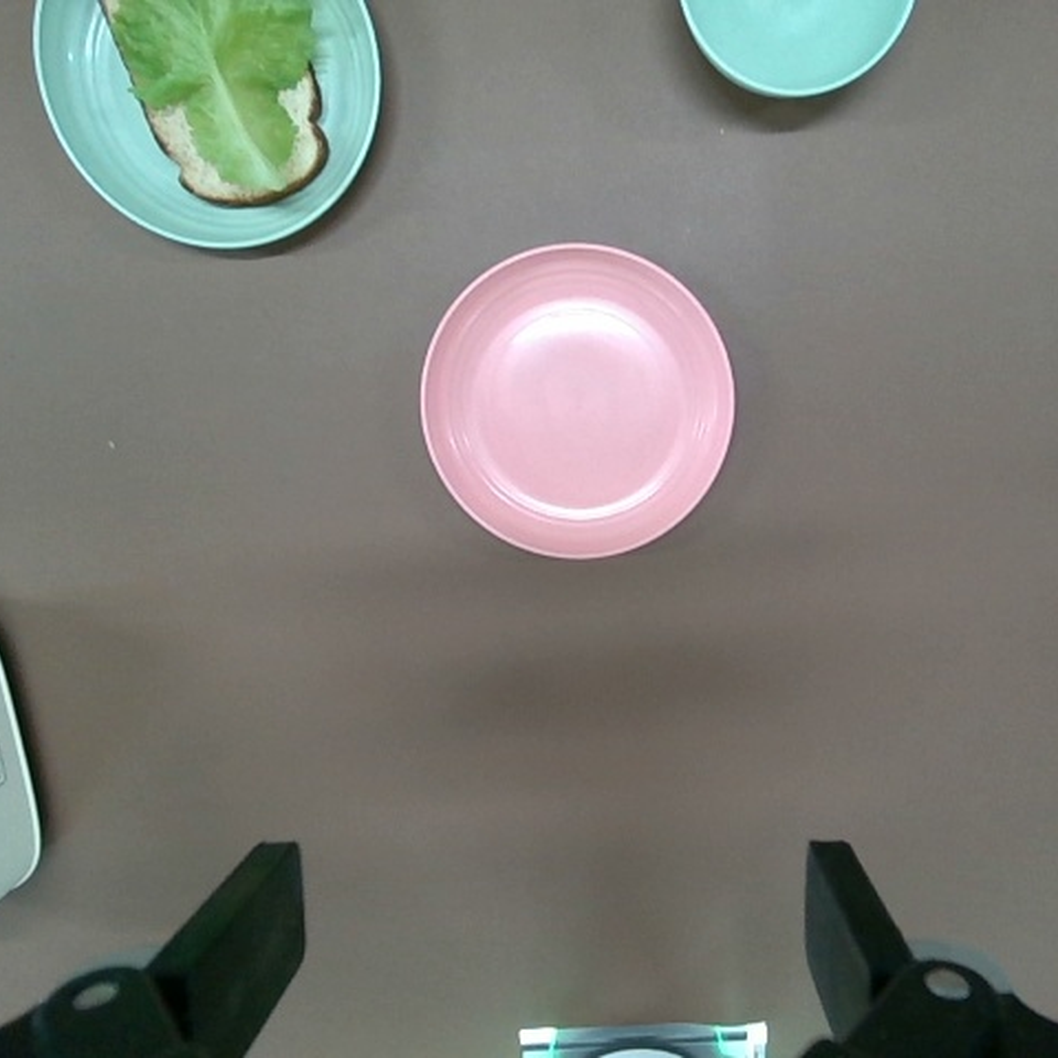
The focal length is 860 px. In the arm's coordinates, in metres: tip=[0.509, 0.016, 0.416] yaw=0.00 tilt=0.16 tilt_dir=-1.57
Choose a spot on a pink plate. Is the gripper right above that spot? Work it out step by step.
Pink plate: pixel (576, 373)
Spot straight below the gripper: (594, 479)
Offset right in the picture ~ -0.010 m
Offset up in the picture ~ 0.069 m
Picture right, in the arm's axes = (cos(yaw), sin(yaw)) = (cos(0.00), sin(0.00)) = (1.000, 0.000)
Picture up, in the arm's axes = (-sin(yaw), cos(yaw)) = (0.000, 1.000)
Move = offset right * picture right + offset up * picture up = -0.010 * (1.000, 0.000) + 0.069 * (0.000, 1.000) = (-0.010, 0.069) m
New position = tip + move = (0.509, 0.016) + (-0.010, 0.069) = (0.499, 0.085) m
Distance to move = sqrt((-0.010)**2 + 0.069**2) = 0.070 m
Lined up (within 0.02 m)? 0.070 >= 0.02, so no
